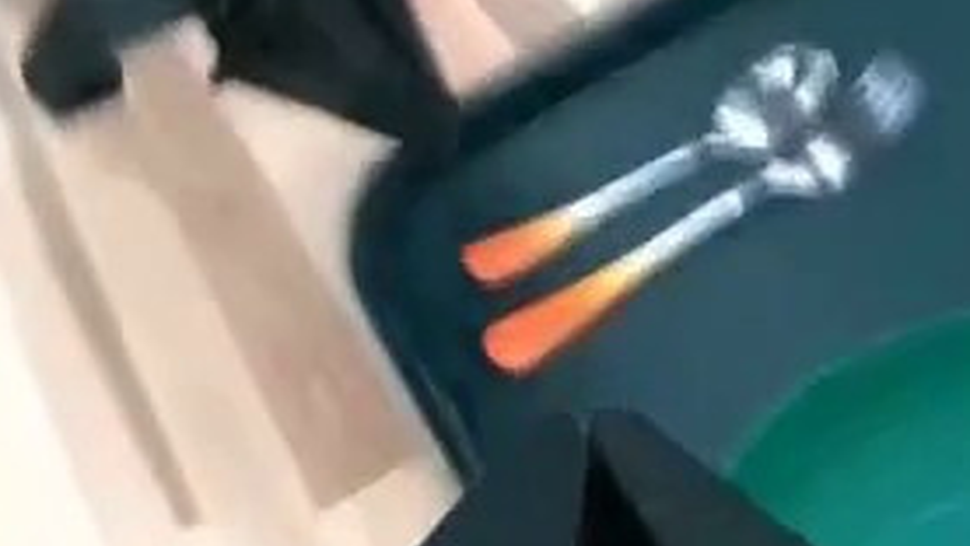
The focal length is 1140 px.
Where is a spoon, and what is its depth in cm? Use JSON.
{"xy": [775, 99], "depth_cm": 52.9}
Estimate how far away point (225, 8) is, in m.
0.365
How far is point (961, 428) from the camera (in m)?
0.416
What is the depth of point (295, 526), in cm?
48.2
